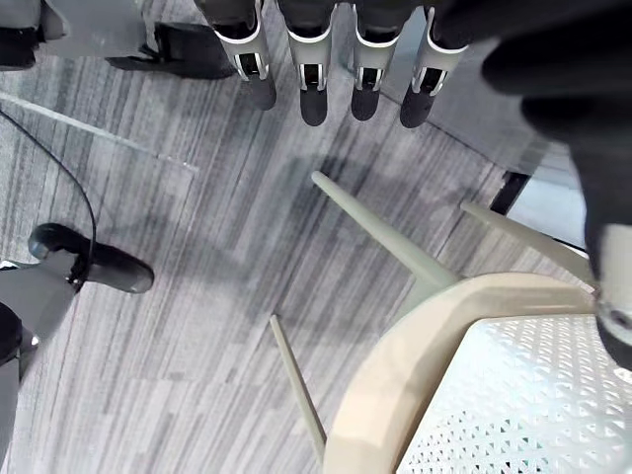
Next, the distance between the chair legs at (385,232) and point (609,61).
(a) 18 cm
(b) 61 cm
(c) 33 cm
c

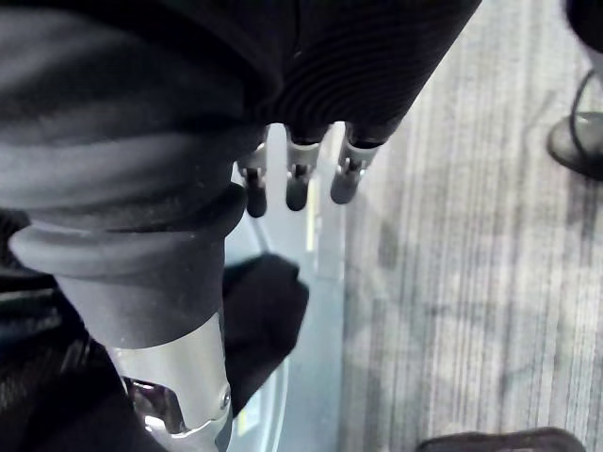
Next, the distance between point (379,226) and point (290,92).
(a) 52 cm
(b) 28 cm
a

